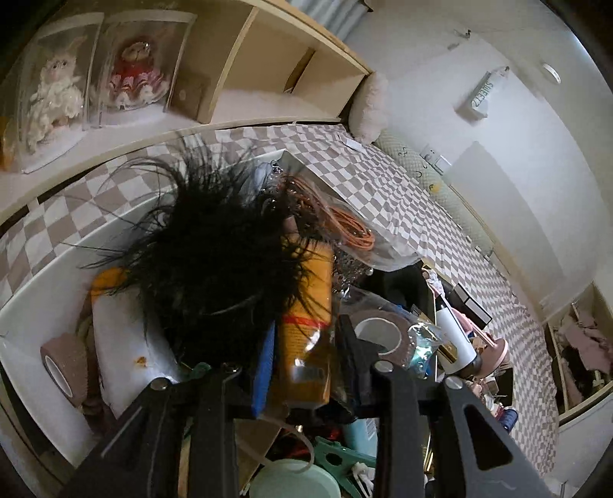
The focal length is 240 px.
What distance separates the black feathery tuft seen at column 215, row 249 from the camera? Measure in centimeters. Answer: 8.6cm.
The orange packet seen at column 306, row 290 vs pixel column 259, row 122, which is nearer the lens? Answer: The orange packet seen at column 306, row 290.
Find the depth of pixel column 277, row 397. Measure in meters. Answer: 0.098m.
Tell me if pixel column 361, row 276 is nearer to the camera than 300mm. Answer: Yes.
